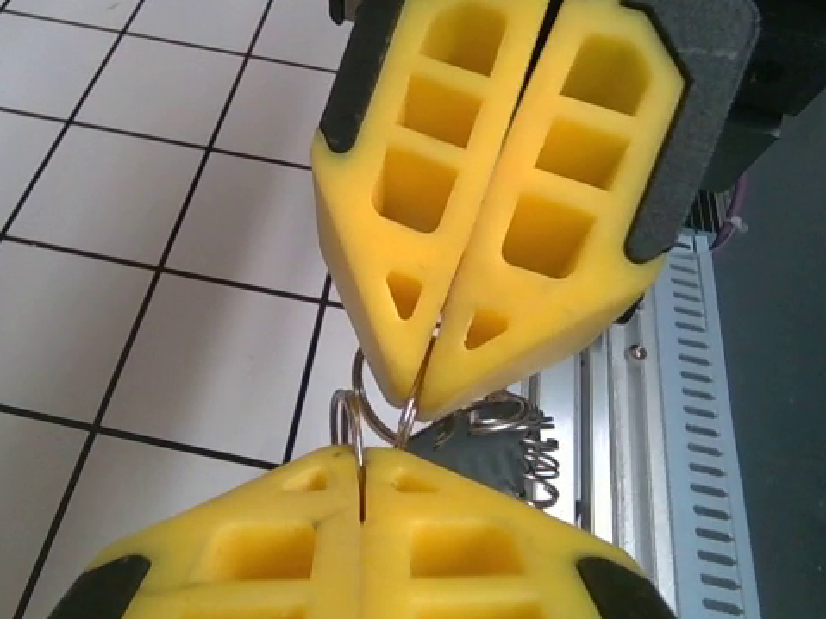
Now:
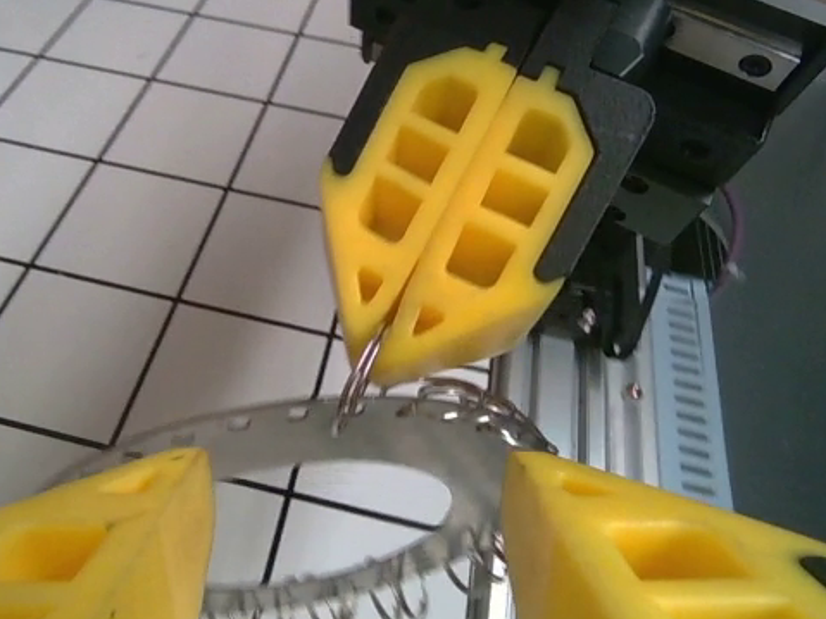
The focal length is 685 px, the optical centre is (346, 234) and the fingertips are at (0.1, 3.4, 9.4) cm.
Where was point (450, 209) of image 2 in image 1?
[497, 178]
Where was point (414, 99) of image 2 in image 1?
[423, 37]
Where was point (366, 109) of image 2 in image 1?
[362, 58]
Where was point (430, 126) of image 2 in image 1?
[449, 72]
